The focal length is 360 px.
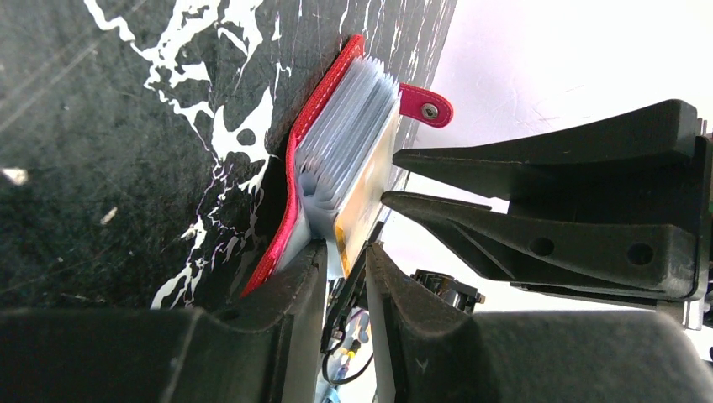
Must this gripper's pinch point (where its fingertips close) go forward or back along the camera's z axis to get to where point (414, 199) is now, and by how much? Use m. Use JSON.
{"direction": "forward", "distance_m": 0.033}

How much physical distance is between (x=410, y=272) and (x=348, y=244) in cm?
70.8

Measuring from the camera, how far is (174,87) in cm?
6.8

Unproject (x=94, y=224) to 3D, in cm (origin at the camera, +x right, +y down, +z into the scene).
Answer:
(-4.4, 0.3, 6.2)

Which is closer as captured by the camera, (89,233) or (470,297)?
(89,233)

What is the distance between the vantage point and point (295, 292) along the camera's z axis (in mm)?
91

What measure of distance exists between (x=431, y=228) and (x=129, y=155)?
0.155 meters

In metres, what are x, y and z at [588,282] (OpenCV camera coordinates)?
(0.099, 0.032, 0.149)

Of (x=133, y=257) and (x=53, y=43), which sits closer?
(x=53, y=43)

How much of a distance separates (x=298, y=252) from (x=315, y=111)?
1.97 inches

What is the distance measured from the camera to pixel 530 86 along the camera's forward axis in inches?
20.85

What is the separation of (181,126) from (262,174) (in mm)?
44

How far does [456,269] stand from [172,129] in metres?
0.764

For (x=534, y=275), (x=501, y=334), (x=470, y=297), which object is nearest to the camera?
(x=501, y=334)

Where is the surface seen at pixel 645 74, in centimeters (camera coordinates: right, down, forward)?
(38.6, -17.1, 46.8)

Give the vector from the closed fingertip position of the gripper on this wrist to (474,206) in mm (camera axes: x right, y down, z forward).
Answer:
(61, -17, 22)

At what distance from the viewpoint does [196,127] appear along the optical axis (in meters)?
0.078

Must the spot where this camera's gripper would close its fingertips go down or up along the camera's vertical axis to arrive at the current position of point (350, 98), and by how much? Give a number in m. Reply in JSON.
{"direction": "up", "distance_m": 0.057}

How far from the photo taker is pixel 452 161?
18.3cm

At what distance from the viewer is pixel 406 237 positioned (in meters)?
0.783

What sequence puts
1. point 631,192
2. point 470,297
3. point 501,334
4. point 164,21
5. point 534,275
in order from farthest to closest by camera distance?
point 470,297 → point 534,275 → point 631,192 → point 164,21 → point 501,334

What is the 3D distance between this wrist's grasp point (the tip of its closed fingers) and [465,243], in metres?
0.078

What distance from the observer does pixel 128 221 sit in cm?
6.8

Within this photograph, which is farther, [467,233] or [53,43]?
[467,233]

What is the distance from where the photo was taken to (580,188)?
171 mm

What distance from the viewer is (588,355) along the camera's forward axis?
3.1 centimetres

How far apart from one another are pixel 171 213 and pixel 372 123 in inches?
3.09
